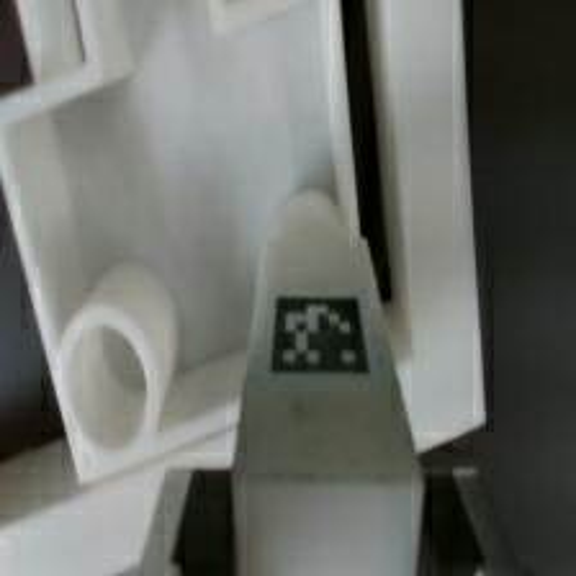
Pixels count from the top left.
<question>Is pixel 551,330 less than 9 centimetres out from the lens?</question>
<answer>no</answer>
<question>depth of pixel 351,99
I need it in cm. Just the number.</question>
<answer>14.0</answer>
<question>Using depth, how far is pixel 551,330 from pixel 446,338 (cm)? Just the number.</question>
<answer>6.2</answer>
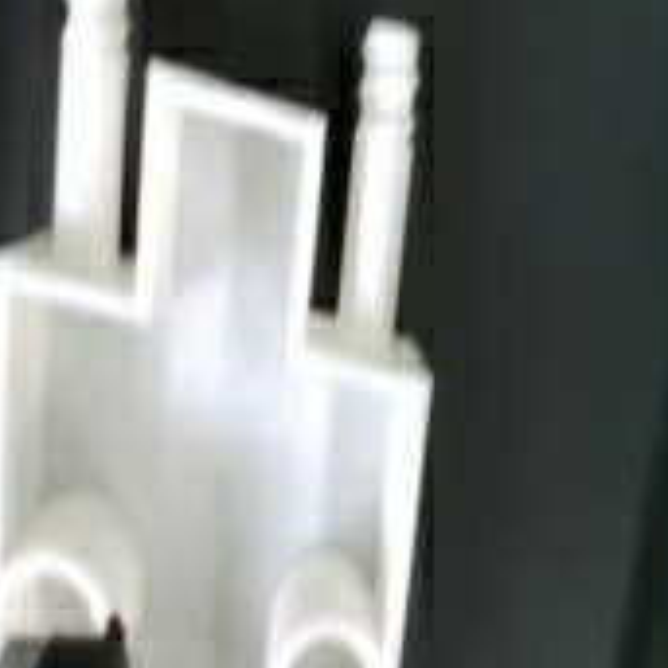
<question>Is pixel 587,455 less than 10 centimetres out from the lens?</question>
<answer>no</answer>
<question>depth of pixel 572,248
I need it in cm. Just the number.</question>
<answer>17.5</answer>
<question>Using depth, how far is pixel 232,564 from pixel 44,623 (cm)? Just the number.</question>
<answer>5.1</answer>
